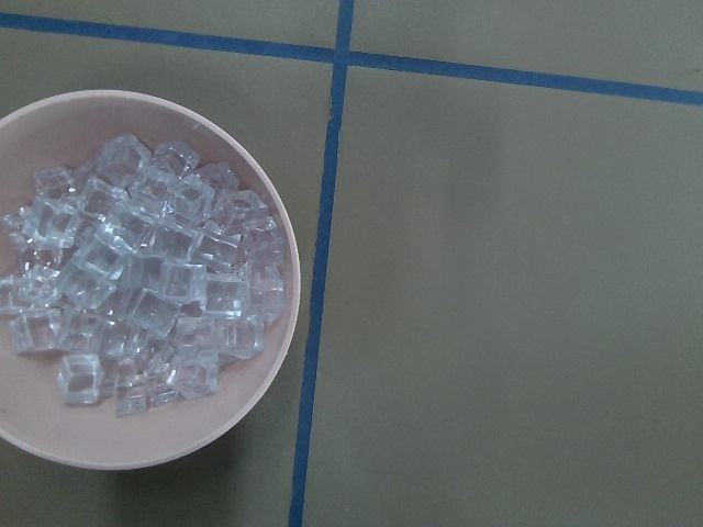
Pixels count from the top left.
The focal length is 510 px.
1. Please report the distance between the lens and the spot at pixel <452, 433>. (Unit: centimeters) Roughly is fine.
approximately 38 cm
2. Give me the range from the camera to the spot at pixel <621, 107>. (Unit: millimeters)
approximately 375 mm
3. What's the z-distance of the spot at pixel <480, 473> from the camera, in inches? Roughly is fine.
approximately 15 in
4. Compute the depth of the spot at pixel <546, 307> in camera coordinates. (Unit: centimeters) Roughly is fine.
approximately 38 cm
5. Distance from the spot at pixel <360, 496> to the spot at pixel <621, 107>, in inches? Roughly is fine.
approximately 14 in
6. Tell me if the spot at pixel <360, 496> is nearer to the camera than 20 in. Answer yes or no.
yes
